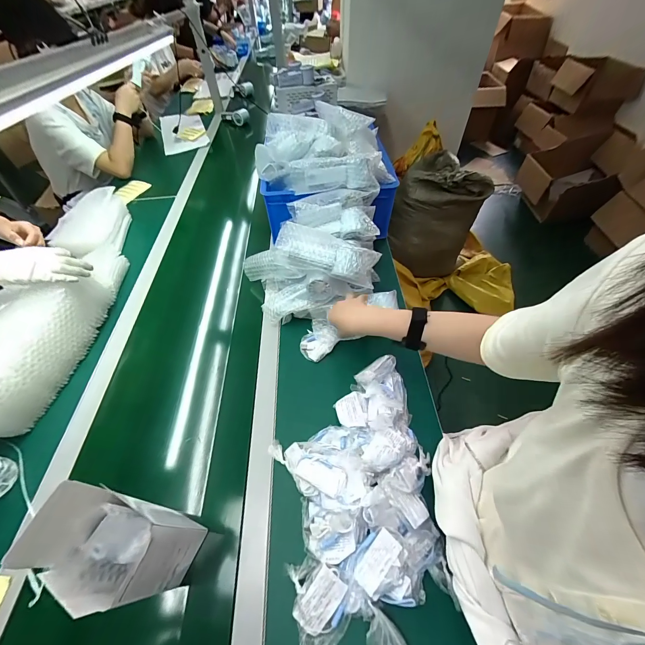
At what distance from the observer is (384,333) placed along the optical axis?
476mm

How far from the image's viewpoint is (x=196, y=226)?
1673 millimetres

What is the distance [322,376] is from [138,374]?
723 millimetres

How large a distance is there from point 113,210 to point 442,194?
4.430 ft

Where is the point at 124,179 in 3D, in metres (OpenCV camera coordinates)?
(-0.748, -0.538, 1.124)

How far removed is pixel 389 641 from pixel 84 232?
3.632ft

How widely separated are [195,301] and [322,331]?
138.1 centimetres

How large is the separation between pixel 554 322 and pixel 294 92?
1430 mm

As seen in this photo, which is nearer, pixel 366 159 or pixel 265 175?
pixel 366 159

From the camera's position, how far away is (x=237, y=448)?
0.723 m

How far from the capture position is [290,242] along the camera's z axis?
58.9cm

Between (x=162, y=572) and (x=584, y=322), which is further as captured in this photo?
(x=162, y=572)

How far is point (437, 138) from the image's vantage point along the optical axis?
60.79 inches

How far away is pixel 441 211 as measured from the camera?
1496 millimetres

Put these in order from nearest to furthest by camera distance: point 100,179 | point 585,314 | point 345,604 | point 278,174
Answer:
point 585,314, point 345,604, point 278,174, point 100,179

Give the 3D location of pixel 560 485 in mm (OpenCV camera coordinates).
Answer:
(165, 113, 206)

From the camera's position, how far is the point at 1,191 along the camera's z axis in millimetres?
1864

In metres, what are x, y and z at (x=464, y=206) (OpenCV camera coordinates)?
(0.718, -0.588, 1.509)

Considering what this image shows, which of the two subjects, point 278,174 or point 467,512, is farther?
point 278,174

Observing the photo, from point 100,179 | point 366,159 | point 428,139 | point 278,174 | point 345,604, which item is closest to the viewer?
point 345,604

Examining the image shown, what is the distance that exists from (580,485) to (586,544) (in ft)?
0.116

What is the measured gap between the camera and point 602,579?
18.0cm

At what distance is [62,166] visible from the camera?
1.144m
